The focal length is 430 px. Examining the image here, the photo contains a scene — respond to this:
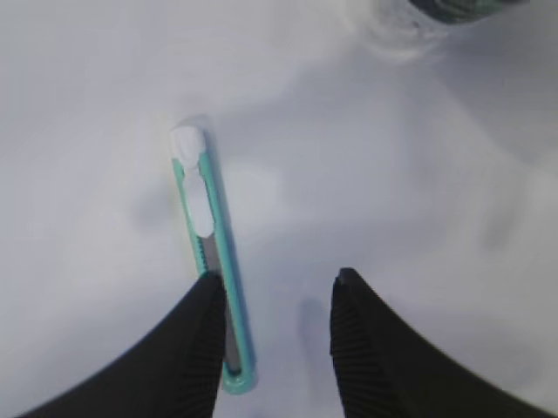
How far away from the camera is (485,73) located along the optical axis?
20.1cm

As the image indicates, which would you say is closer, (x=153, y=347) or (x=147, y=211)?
(x=153, y=347)

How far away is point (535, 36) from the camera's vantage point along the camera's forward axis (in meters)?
0.20

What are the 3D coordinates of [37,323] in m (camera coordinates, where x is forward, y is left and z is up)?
(0.204, 0.115, -0.062)

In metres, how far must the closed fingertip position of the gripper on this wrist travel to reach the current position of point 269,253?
0.09

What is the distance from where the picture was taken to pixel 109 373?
0.07 m

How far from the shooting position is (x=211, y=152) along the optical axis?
19.7 cm

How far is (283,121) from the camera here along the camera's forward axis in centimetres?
19.7

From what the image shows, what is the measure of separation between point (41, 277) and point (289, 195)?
122 millimetres

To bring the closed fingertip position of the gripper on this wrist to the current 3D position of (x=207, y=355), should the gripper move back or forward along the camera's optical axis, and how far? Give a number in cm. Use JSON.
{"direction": "back", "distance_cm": 3.0}

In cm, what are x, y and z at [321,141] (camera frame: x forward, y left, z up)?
(20.0, -1.9, 2.4)

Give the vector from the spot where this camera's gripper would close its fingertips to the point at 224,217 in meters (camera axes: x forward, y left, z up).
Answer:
(0.081, 0.026, 0.014)

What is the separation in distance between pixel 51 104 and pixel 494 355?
248 mm

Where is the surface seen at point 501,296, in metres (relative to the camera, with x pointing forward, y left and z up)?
(0.219, -0.112, -0.053)

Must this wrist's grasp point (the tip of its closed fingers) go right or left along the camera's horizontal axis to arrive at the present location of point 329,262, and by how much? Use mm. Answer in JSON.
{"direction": "right", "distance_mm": 25}

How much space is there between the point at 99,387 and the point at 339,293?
0.06m

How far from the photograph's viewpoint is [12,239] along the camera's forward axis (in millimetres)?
198

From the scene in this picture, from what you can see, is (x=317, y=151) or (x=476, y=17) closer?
(x=476, y=17)

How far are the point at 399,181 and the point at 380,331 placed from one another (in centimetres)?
13.1

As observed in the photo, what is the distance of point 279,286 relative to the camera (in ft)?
0.69

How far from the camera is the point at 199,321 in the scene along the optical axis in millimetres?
88

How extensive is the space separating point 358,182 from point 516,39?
0.10m

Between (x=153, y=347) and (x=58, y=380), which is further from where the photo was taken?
(x=58, y=380)

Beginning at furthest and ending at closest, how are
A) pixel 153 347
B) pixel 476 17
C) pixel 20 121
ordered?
1. pixel 20 121
2. pixel 476 17
3. pixel 153 347

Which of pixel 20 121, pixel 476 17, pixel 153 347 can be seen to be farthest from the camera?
pixel 20 121

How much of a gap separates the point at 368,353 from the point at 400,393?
0.057 ft

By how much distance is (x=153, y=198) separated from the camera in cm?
19.9
